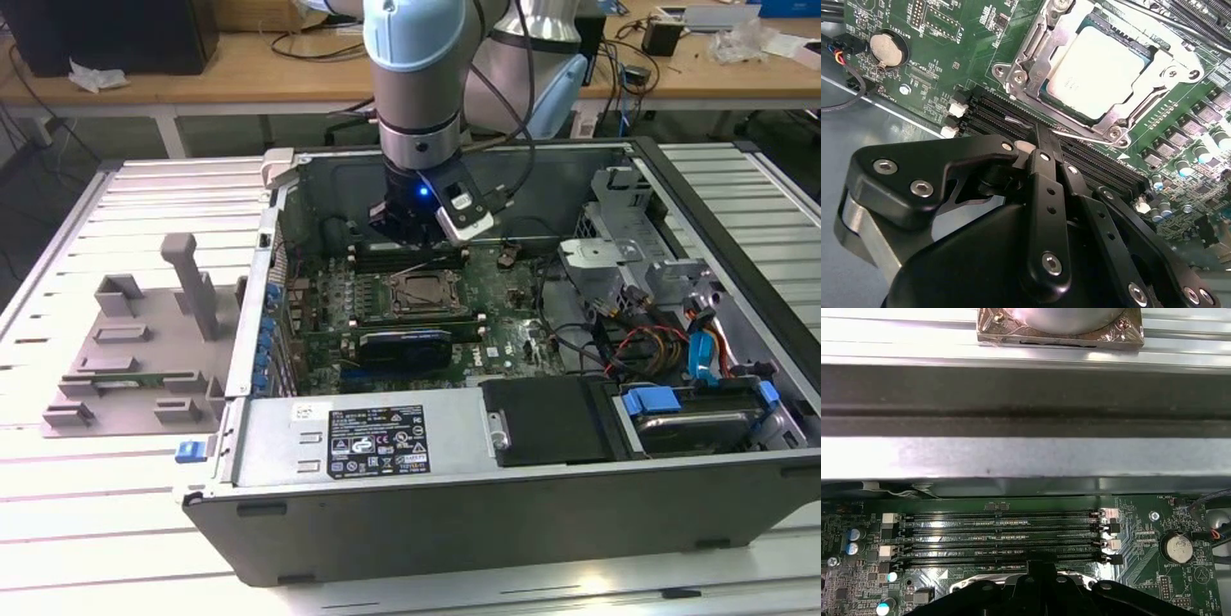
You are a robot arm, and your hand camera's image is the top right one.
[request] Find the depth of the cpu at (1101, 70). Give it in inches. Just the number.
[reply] 5.4
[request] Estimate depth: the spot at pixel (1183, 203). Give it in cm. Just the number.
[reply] 20.0
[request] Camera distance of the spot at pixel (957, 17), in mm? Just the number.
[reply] 141
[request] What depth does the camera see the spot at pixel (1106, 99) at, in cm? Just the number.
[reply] 14.9
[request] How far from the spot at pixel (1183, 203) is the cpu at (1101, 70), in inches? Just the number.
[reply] 5.3
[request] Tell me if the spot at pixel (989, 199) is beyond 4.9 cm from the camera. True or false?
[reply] True.
